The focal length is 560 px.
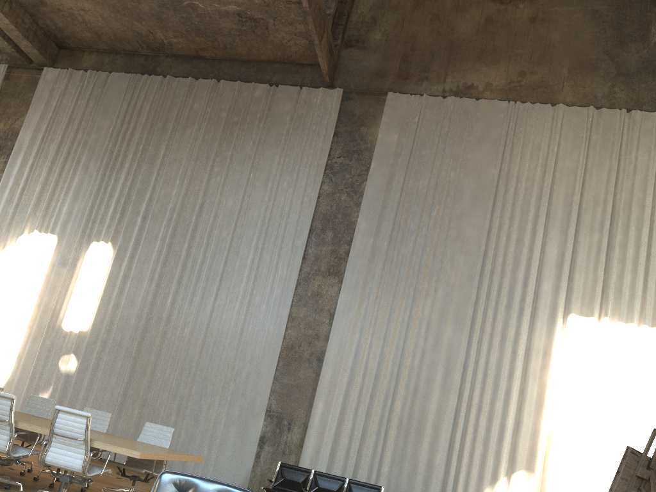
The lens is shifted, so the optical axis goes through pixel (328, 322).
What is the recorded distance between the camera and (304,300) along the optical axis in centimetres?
1122

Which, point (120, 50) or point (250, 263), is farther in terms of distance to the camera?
point (120, 50)

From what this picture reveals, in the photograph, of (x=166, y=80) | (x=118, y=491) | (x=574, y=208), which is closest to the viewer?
(x=118, y=491)

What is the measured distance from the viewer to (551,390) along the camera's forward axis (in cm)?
981

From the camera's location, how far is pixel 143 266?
11932mm

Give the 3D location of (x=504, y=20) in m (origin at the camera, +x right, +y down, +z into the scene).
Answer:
(3.77, -6.46, 12.04)

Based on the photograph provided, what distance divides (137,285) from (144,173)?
263 cm

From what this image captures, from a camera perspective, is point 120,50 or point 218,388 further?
point 120,50

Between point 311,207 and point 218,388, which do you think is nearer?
point 218,388

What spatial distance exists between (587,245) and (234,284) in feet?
22.2

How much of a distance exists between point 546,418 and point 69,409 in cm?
756

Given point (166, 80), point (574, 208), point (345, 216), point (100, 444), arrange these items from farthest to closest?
point (166, 80) > point (345, 216) > point (574, 208) > point (100, 444)

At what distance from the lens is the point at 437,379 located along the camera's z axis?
1016cm

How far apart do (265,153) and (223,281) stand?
2959mm

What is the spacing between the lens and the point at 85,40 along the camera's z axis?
44.7 ft

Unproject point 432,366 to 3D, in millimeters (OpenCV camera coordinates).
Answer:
(1905, 812, 10238)

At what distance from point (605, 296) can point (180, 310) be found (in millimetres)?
8048

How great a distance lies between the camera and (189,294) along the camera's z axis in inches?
455

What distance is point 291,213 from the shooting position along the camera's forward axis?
11.6 meters

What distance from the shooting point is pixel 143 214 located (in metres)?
12.2

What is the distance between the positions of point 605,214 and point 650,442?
862 cm

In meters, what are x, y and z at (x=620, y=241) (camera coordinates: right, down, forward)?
(5.31, -1.46, 10.23)

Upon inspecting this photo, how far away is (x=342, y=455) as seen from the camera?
10147 mm
